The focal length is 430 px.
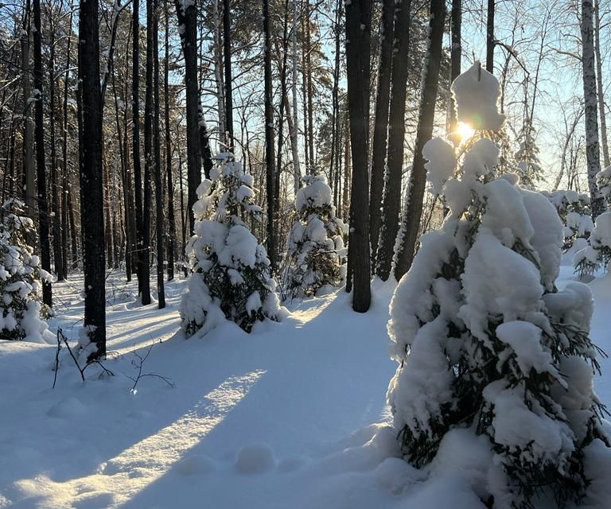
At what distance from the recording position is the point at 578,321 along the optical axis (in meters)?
2.20

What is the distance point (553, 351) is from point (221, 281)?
4737 mm

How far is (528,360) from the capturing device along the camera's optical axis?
1.99 m

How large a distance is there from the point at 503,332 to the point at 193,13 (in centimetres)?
859

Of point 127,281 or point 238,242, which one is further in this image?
point 127,281

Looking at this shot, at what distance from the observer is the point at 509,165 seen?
271cm

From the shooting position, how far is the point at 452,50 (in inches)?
327

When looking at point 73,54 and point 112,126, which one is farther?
point 112,126

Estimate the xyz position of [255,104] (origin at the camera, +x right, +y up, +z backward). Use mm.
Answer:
(-1878, 5665, -16281)

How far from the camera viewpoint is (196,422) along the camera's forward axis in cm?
370

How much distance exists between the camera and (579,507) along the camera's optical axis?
201 centimetres

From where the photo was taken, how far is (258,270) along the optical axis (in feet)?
20.6

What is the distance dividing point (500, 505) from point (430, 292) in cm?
112

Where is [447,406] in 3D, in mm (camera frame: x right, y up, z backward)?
(783, -836, -2377)

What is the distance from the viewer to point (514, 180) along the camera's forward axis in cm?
259

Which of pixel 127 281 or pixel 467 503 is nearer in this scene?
pixel 467 503

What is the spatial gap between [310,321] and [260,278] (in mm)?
968

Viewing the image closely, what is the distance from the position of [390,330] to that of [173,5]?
621 inches

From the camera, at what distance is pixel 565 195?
17.8 metres

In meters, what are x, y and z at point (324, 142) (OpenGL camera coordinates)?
(1.02, 5.83, -22.47)

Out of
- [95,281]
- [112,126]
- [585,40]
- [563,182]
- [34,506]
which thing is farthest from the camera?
[563,182]

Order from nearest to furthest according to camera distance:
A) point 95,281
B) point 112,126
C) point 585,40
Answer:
point 95,281 < point 585,40 < point 112,126

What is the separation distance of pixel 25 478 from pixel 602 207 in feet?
40.0
